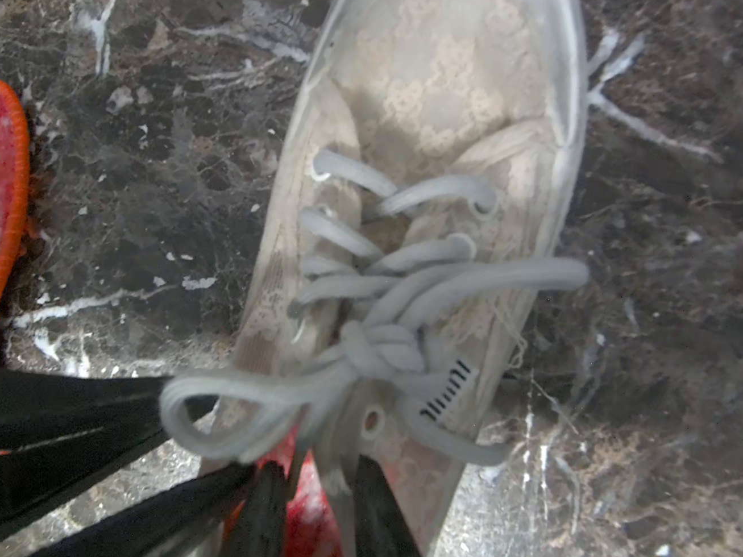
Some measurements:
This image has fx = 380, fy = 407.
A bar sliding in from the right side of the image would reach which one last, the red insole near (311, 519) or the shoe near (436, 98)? The red insole
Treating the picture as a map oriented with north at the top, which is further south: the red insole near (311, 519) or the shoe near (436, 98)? The red insole
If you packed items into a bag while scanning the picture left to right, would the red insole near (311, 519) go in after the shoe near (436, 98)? No
